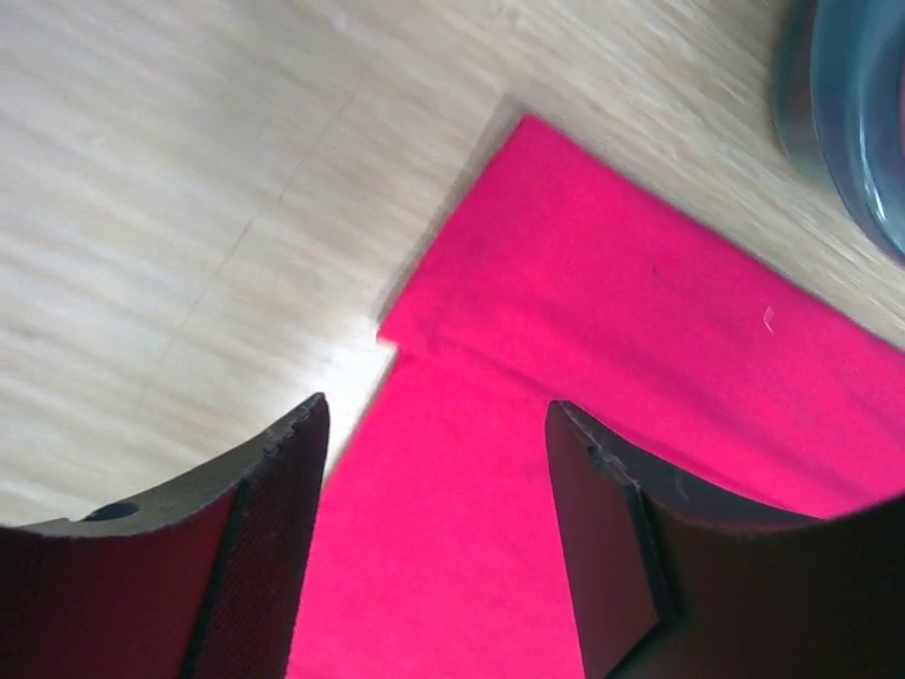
Operator: Is the gripper pointing at the red cloth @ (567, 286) tightly enough, meaning within 3.5cm?
Robot: No.
Operator: Would the gripper still be short of the red cloth after advancing 20cm in the direction it points?
Robot: No.
